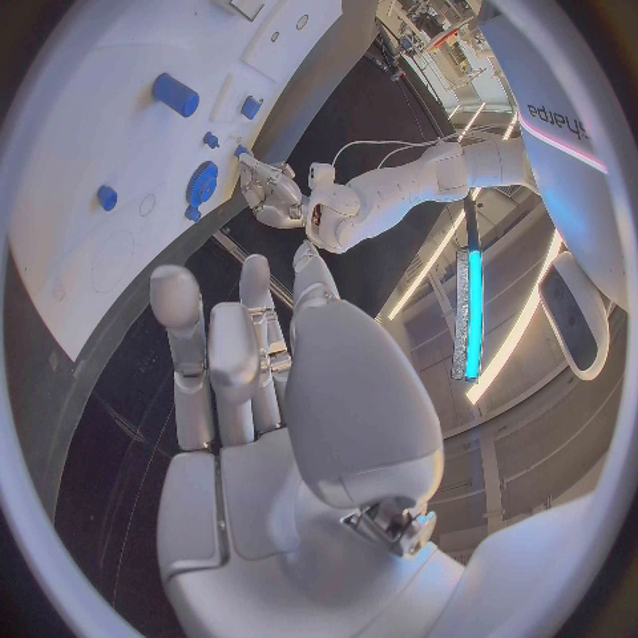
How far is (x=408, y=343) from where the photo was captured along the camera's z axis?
2832mm

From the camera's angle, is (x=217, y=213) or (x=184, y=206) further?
(x=217, y=213)

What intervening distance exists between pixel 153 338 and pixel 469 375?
4.476 ft

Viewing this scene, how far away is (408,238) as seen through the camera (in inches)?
48.96

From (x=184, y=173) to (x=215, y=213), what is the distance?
21.7 cm

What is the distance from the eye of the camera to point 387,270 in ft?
4.442

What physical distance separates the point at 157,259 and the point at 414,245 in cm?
155.2

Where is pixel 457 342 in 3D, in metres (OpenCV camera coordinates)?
(0.504, 0.066, 0.509)

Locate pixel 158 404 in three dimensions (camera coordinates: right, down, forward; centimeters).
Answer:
(-74.5, 33.3, 64.1)

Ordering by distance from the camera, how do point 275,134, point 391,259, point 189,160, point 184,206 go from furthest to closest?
point 391,259 > point 275,134 > point 184,206 > point 189,160

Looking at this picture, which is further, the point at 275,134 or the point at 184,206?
the point at 275,134

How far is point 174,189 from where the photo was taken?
17.8cm

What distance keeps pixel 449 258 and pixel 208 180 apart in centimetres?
340.3

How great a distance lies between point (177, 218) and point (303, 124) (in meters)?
0.519

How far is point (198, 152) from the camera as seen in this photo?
0.576ft

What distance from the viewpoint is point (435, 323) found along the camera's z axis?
2.642 metres

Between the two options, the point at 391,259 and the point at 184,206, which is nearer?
the point at 184,206

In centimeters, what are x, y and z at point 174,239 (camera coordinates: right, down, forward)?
(-25.7, -11.7, 26.4)

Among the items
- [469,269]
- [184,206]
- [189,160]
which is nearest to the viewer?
[189,160]

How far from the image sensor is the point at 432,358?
2697mm

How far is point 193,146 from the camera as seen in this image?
6.25 inches

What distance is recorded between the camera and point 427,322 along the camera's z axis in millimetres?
2713

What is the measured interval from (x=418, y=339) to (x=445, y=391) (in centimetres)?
88.6
